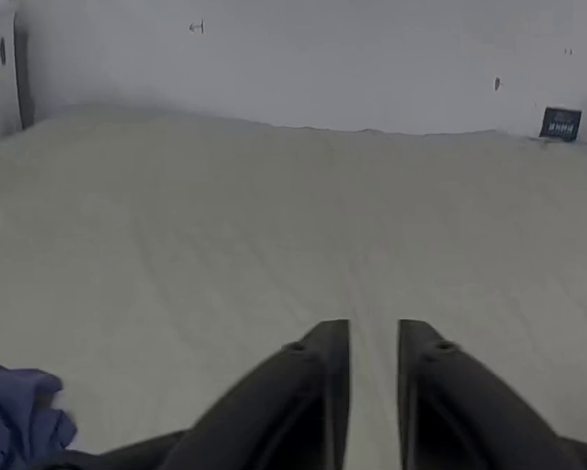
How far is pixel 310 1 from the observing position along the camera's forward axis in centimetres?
103.2

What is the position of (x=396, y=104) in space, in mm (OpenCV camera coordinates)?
(323, -409, 1191)

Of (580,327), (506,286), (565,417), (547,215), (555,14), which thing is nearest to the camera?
(565,417)

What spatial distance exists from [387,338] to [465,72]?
3.348 feet

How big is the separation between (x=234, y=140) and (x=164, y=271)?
0.53 m

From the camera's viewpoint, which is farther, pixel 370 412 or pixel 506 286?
pixel 506 286

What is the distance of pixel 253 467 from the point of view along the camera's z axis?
64 mm

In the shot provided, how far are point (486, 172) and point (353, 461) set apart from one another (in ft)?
2.56

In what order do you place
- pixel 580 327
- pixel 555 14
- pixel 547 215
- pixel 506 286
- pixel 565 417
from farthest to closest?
pixel 555 14 > pixel 547 215 > pixel 506 286 > pixel 580 327 > pixel 565 417

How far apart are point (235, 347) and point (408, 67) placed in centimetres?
102.1

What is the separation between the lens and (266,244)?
24.37 inches

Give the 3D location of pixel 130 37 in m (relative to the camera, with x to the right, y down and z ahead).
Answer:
(-0.533, -0.574, 1.096)

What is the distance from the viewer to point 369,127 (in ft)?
4.04

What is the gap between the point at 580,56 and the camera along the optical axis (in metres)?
1.07

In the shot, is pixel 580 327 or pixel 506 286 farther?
pixel 506 286

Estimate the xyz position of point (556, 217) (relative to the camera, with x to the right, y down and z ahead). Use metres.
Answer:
(0.534, -0.014, 0.705)

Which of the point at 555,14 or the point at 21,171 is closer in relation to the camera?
the point at 21,171

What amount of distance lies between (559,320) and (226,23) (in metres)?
1.12

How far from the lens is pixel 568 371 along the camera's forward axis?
0.40 metres

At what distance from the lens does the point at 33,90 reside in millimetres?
1187

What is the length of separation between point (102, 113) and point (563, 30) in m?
1.54

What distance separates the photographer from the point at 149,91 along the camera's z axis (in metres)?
1.18

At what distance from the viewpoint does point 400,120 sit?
121.9 centimetres
